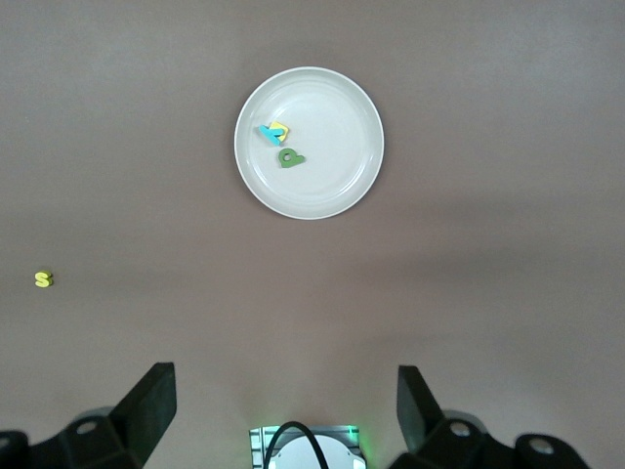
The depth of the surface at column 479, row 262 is 58.2 cm.
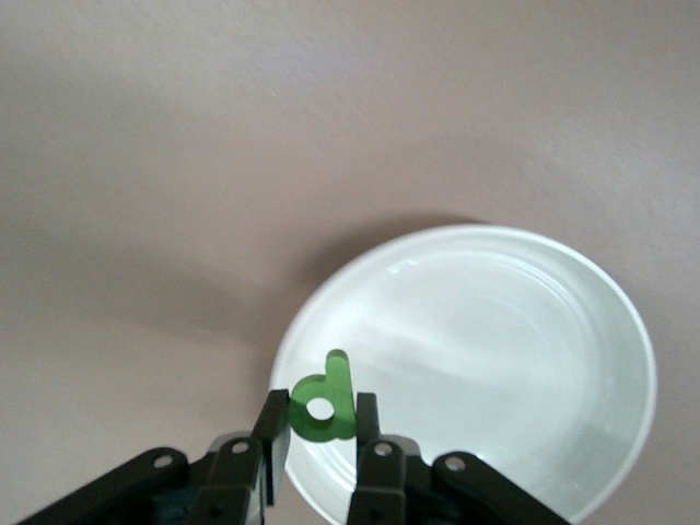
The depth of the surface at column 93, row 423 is 24.8 cm.
